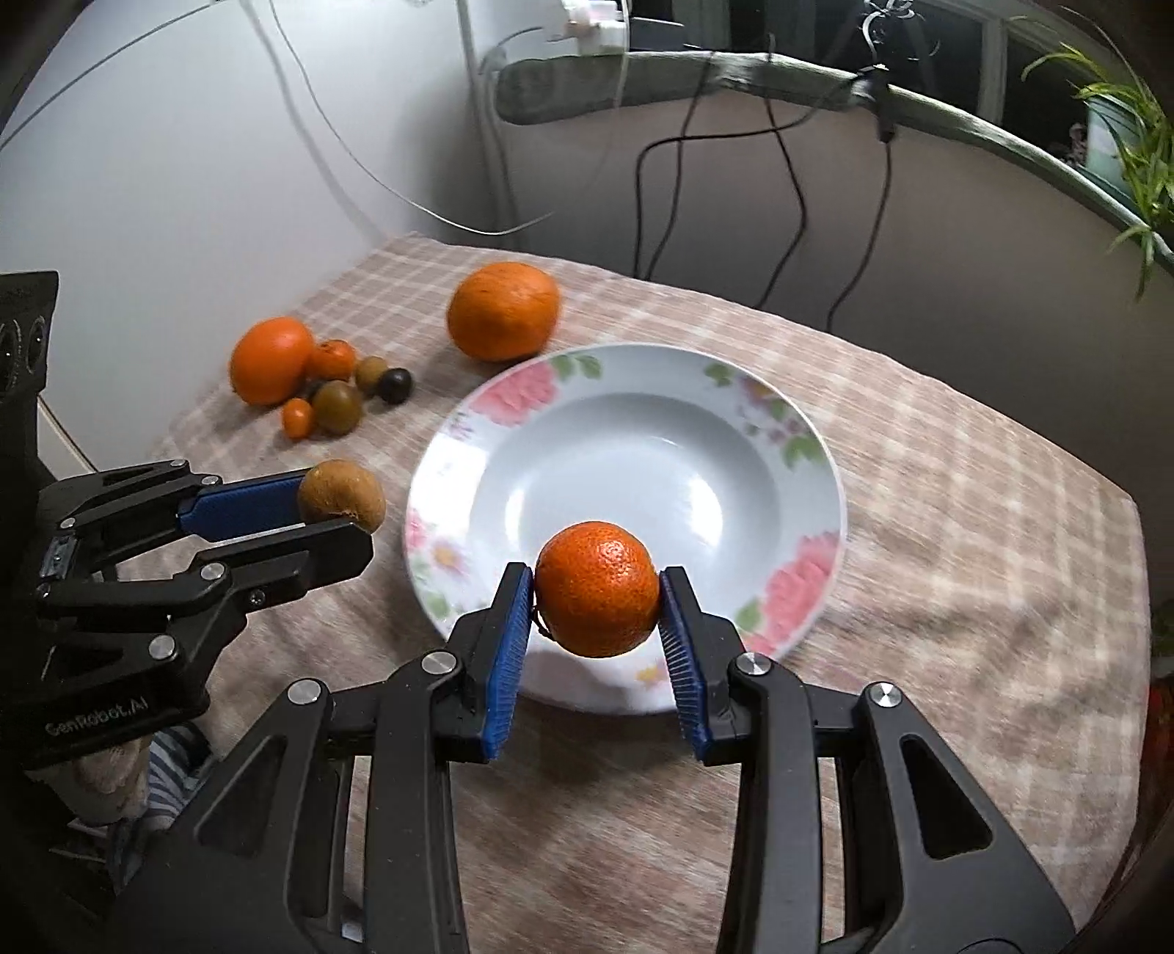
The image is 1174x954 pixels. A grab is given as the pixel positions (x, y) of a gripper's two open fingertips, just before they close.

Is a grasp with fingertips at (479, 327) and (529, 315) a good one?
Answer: No

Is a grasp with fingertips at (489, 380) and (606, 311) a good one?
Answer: No

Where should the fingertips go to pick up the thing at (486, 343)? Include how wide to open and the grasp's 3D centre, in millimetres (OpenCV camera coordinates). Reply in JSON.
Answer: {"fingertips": [[435, 338], [574, 306]], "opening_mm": 90, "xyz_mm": [-54, -89, 269]}

